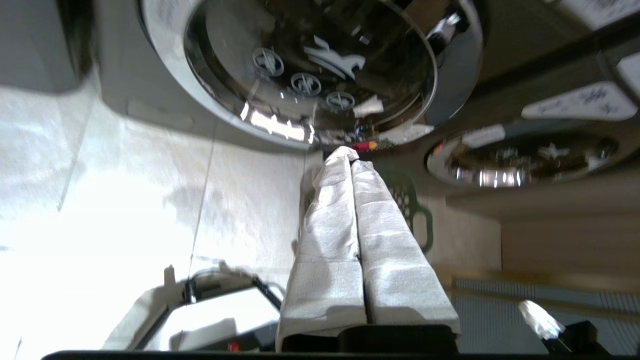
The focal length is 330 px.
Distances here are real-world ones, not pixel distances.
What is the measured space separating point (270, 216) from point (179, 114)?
44.8 centimetres

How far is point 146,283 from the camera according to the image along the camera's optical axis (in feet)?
2.998

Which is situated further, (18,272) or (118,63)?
(18,272)

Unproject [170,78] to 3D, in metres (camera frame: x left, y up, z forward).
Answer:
(0.328, 0.233, 0.697)

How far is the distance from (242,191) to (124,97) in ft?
1.468

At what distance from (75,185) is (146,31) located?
1.835 feet

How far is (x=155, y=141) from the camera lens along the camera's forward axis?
0.990 m

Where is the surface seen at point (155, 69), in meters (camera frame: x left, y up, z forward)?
(0.343, 0.241, 0.661)

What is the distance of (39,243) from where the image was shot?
31.87 inches

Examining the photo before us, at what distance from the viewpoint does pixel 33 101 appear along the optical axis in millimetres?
850

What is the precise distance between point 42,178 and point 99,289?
0.325 metres

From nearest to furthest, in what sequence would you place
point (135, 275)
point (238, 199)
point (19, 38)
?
point (19, 38) < point (135, 275) < point (238, 199)

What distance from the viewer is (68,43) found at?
0.674 metres

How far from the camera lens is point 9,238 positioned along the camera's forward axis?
0.782 metres

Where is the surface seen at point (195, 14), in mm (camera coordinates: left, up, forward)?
(198, 269, 504)

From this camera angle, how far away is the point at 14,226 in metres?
0.791

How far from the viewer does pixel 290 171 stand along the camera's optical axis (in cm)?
121.2

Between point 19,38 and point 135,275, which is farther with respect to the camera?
point 135,275

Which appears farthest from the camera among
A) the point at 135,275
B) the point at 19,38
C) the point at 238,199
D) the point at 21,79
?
the point at 238,199

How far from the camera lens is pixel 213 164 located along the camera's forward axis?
1.071 meters

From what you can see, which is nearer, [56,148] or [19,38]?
[19,38]

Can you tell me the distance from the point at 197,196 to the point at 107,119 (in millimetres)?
333

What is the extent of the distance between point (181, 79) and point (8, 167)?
54.6 centimetres
